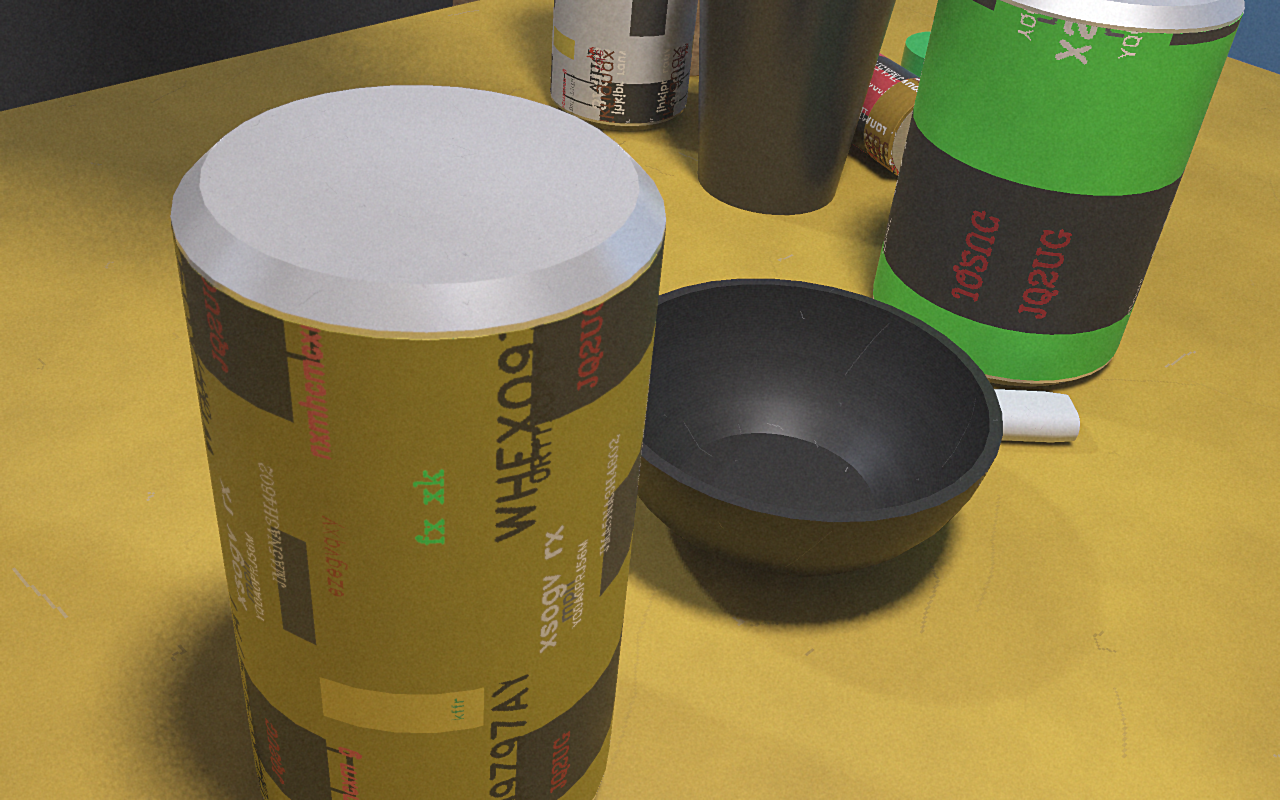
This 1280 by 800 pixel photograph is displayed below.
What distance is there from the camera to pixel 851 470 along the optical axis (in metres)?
0.32

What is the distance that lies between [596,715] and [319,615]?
5.8 cm

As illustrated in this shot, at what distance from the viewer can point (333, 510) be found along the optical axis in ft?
0.54

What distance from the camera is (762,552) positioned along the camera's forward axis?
0.26 metres

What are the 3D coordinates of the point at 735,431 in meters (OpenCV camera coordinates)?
(0.024, 0.008, 0.322)

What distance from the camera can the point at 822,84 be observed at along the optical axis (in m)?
0.40

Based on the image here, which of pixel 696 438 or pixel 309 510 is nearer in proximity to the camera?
pixel 309 510

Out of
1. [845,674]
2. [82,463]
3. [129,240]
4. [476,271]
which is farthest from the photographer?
[129,240]

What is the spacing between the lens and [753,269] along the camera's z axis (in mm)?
399

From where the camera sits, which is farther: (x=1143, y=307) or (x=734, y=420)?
(x=1143, y=307)

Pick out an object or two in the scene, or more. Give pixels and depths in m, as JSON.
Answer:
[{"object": "can", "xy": [423, 433], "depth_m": 0.155}]

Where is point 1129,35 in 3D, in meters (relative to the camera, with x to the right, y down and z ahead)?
(0.114, -0.085, 0.293)

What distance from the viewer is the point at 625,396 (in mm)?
172

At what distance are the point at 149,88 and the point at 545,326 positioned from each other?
37.7cm

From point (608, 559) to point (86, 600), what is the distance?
135 mm

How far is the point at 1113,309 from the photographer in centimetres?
34.5

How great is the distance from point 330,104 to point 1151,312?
11.74 inches

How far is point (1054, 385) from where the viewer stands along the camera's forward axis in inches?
14.18
